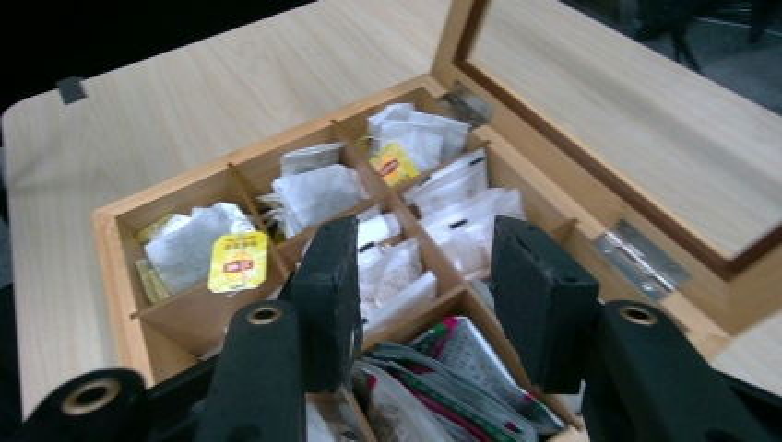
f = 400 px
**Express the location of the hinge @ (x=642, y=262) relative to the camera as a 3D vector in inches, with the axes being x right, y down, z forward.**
(4.8, 0.8, 7.5)

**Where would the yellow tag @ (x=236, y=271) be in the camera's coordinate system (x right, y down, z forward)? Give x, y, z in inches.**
(-2.9, 1.0, 7.7)

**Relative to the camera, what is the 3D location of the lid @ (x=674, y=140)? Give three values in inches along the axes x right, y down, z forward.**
(9.6, -2.7, 13.4)

